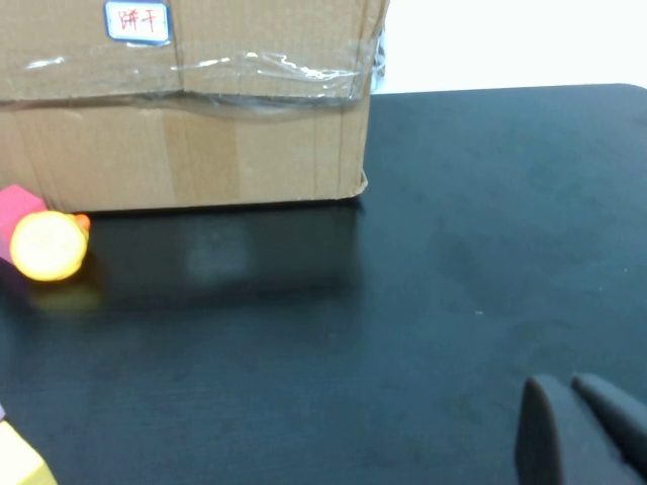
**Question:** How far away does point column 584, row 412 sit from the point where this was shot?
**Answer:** Approximately 9.8 cm

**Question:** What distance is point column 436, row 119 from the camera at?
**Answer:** Approximately 60.9 cm

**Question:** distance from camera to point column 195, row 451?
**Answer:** Approximately 33.1 cm

